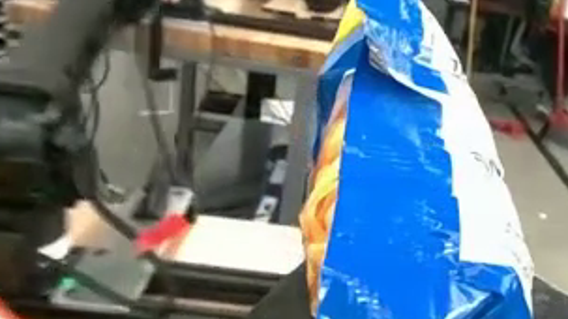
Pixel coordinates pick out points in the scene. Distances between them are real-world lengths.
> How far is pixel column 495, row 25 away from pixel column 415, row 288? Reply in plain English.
Best guess: 434.8 cm.
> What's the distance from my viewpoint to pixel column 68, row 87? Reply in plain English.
About 39.1 cm from the camera.
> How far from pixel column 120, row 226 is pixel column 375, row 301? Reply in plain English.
It comes to 41.8 cm.
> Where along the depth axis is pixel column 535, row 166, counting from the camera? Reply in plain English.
About 327.2 cm.
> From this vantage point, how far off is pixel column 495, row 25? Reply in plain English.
Pixel column 495, row 25 sits about 407.4 cm away.
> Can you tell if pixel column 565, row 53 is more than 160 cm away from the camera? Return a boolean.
True
